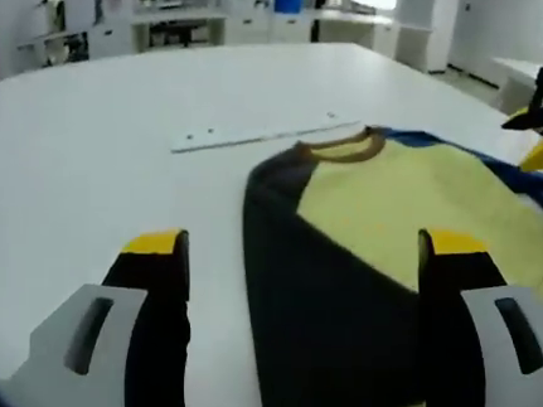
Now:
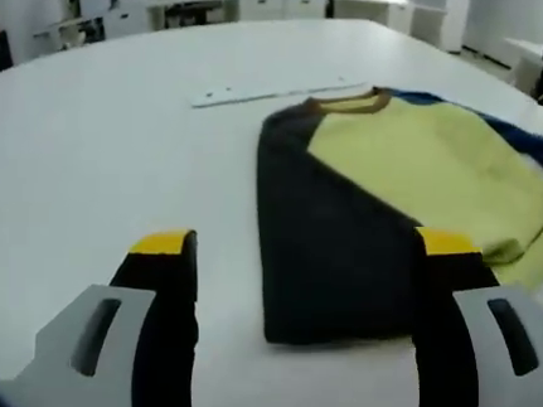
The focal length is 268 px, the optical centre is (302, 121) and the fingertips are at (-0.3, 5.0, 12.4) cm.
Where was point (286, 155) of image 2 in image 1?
[275, 218]
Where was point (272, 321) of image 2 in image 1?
[268, 402]
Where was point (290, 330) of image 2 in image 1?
[288, 404]
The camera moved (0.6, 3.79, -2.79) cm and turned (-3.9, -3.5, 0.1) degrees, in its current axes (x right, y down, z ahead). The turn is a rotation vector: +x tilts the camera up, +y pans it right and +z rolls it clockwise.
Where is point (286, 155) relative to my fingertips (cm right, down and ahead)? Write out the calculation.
Same point in image 1: (275, 218)
Lens distortion: too large to triangulate
Depth by eye ≈ 27.1 cm
Right of the camera = (x - centre x) × depth / focal length = (286 - 302) × 27.1 / 268 = -1.6 cm
Down from the camera = (y - centre y) × depth / focal length = (155 - 121) × 27.1 / 268 = 3.4 cm
From the fingertips = (right, down, depth) - fingertips = (-1.6, 3.4, 27.1) - (-0.3, 5.0, 12.4) = (-1.3, -1.6, 14.7) cm
Between the fingers? no
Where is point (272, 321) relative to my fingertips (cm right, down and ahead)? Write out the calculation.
Same point in image 1: (268, 402)
Lens distortion: too large to triangulate
Depth by eye ≈ 12.9 cm
Right of the camera ≈ -1.8 cm
Down from the camera ≈ 12.3 cm
From the fingertips = (right, down, depth) - fingertips = (-1.8, 12.3, 12.9) - (-0.3, 5.0, 12.4) = (-1.5, 7.3, 0.5) cm
Between the fingers? no
